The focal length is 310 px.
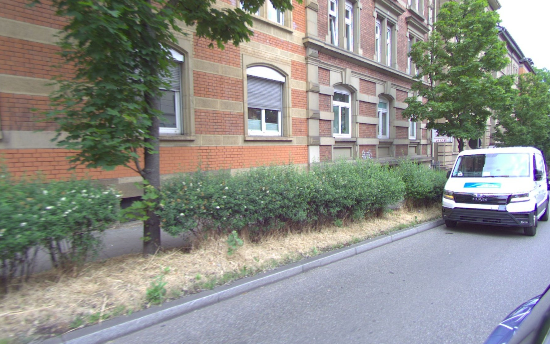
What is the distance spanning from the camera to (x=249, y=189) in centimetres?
475

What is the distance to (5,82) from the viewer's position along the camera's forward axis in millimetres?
5040

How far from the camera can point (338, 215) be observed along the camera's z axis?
7.07 metres

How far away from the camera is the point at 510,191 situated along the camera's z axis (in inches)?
302

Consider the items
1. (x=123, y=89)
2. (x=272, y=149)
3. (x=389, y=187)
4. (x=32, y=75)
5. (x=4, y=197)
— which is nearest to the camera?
(x=4, y=197)

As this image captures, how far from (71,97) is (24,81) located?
2733 mm

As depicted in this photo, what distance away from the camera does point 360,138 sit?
13483mm

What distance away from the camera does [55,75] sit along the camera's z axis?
3.40 meters

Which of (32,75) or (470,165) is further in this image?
(470,165)

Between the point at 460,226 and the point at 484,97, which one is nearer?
the point at 460,226

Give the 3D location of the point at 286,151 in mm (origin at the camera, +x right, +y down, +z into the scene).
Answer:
(387, -665, 10221)

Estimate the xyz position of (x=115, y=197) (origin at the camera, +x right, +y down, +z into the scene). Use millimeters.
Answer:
(-1819, 285, 3436)

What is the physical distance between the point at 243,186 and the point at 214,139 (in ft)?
12.3

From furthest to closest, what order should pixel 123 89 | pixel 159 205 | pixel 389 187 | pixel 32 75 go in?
pixel 389 187 → pixel 32 75 → pixel 159 205 → pixel 123 89

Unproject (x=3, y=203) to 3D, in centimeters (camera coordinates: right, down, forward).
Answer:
(-240, 27, 263)

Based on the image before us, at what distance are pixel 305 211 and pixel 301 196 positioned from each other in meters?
0.29

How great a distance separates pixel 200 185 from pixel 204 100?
4031mm

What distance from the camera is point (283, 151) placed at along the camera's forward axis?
10128 mm

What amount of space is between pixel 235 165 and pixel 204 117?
5.20ft

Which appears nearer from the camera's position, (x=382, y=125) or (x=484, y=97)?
(x=484, y=97)

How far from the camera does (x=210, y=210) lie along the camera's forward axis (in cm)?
429

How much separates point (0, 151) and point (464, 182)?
10420 mm

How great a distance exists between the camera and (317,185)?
592 cm
